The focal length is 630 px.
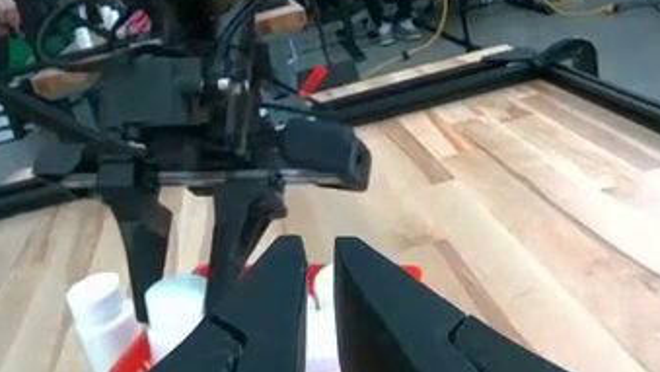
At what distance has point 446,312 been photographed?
7.9 centimetres

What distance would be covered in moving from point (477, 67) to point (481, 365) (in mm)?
814

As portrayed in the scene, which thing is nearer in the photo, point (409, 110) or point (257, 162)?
point (257, 162)

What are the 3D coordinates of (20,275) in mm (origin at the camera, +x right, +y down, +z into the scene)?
(-301, 87, 594)

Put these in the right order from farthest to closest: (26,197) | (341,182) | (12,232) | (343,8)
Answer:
1. (343,8)
2. (26,197)
3. (12,232)
4. (341,182)

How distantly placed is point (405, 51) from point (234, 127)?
4.239 metres

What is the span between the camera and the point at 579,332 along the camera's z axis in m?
0.387

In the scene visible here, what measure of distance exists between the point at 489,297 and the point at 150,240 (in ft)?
0.738

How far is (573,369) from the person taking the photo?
1.183 feet

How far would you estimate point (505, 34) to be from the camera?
179.94 inches

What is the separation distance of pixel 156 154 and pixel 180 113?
0.049 m

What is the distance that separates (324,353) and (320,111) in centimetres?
51.6

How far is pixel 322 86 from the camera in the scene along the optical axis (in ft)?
2.965

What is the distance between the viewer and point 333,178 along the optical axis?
1.097 feet

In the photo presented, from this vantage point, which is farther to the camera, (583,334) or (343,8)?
(343,8)

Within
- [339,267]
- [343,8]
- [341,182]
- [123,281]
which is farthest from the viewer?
[343,8]

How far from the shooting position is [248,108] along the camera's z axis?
339mm

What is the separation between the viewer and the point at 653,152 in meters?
0.566

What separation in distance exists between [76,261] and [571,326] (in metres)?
0.438

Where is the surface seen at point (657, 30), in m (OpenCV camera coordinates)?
(1.941, -0.933, 3.921)

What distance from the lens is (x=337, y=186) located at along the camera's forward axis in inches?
13.81

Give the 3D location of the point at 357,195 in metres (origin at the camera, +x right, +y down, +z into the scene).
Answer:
(0.025, 0.009, 0.612)

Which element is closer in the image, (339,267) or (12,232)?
(339,267)
